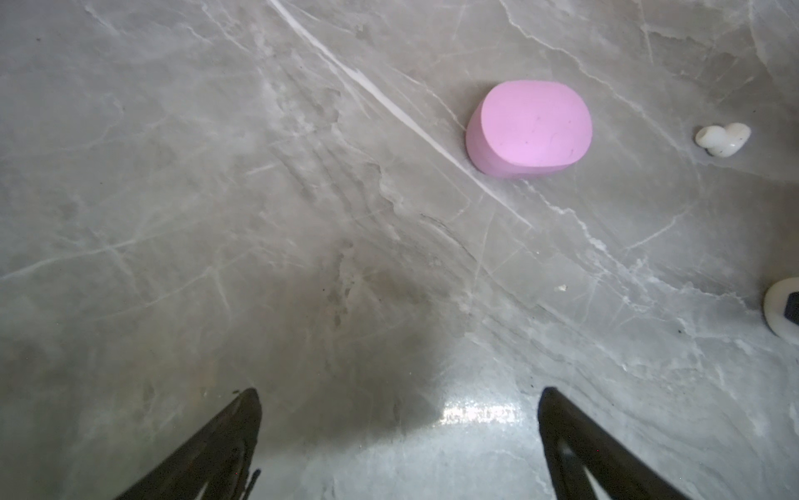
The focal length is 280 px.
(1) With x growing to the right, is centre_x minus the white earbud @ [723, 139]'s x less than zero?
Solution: yes
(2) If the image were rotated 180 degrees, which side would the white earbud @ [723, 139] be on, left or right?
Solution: left
